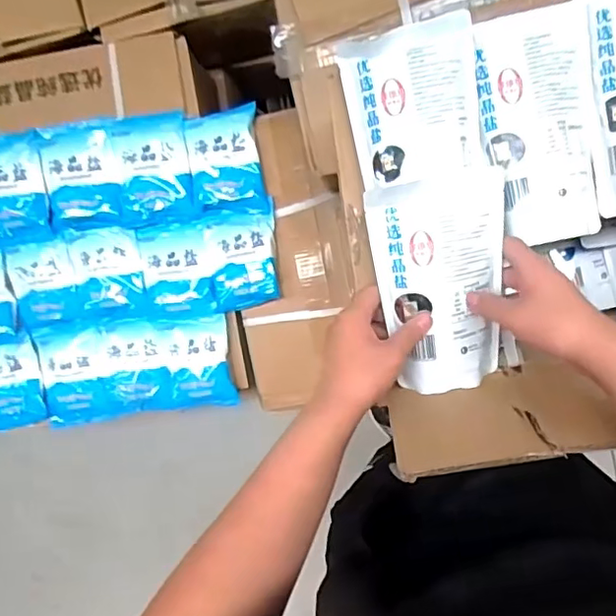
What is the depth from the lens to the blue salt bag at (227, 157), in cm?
89.7
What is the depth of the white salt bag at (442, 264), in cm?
53.2
